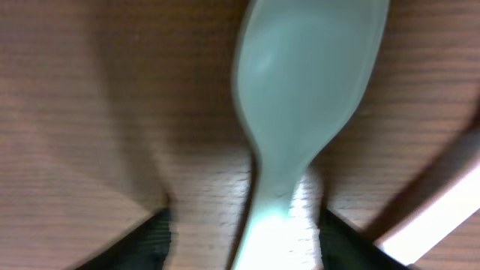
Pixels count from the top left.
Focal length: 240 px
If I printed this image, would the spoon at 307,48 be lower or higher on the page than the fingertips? higher
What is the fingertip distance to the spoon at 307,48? approx. 68 millimetres
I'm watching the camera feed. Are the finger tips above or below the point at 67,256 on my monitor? above
